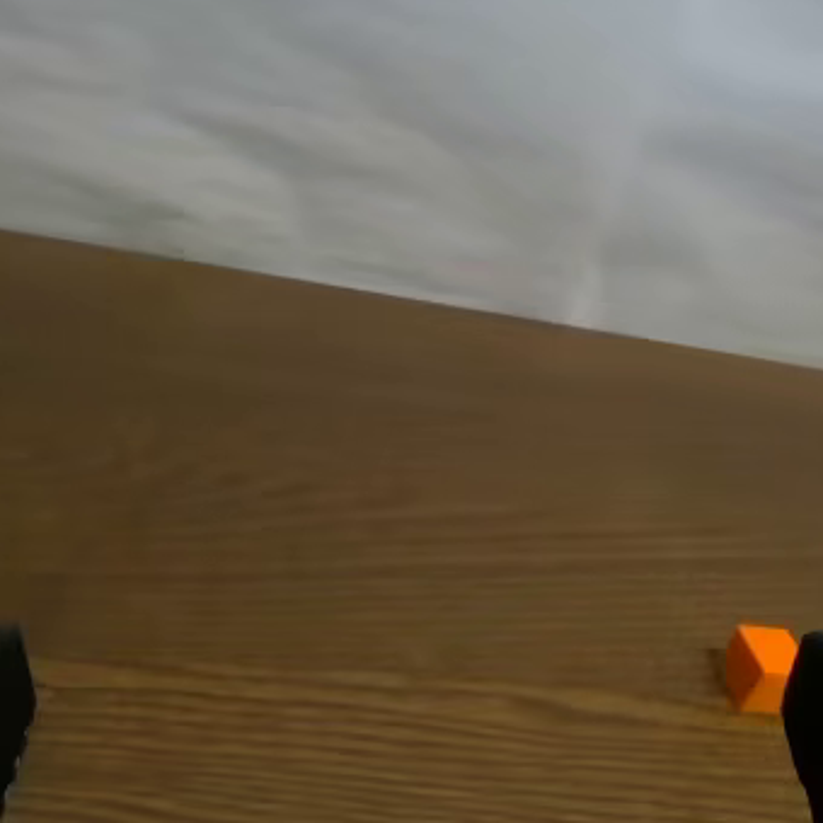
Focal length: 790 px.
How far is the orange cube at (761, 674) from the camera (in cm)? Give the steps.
Real size ≈ 3.6 cm
Edge pixels: (761, 628), (761, 712)
Size in the image = 712 - 628 = 84 px
Distance from the camera = focal length · real size / size in the image = 790 · 3.6 / 84 = 33.9 cm
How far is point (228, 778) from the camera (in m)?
0.266
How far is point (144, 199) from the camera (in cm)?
60.4
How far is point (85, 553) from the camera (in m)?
0.340
